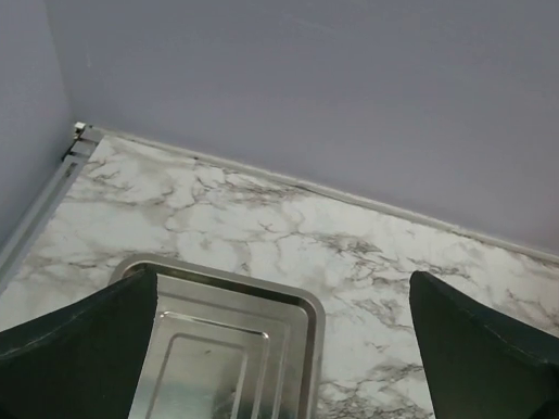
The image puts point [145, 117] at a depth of 634 mm.
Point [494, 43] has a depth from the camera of 467 mm.
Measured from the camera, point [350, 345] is 520 mm away.
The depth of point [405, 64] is 505 mm.
